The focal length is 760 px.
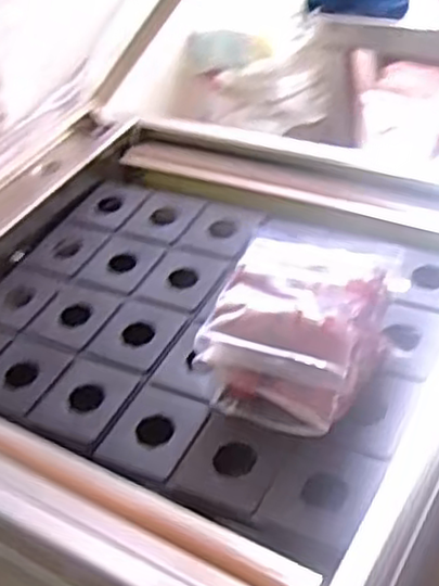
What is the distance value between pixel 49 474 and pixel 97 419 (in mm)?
65

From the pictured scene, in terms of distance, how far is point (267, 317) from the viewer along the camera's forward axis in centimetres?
62.0

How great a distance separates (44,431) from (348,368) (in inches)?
11.53

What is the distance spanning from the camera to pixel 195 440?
66.9 cm

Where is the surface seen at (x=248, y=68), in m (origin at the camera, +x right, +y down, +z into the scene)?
(0.062, -0.482, 1.637)

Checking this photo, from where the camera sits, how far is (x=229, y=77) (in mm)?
1667

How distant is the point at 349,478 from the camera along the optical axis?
622mm

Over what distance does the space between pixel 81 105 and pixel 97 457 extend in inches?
19.83

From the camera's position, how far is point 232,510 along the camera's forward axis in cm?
62.2

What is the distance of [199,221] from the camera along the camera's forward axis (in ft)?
3.01

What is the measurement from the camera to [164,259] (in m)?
0.87

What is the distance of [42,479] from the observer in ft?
2.27

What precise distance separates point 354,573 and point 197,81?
1.35 meters

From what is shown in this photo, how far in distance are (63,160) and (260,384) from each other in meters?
0.49

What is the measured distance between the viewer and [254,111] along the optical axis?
169.8 centimetres

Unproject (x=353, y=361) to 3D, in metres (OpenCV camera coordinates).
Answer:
(0.110, 0.056, 0.624)

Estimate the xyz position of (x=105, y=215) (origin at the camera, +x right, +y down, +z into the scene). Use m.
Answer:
(-0.142, -0.097, 0.950)
